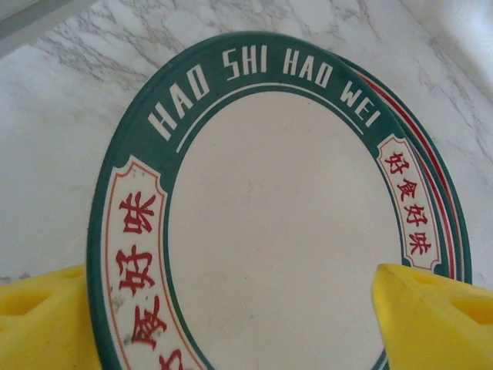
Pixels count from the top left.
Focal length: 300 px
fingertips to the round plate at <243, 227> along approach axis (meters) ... 0.048
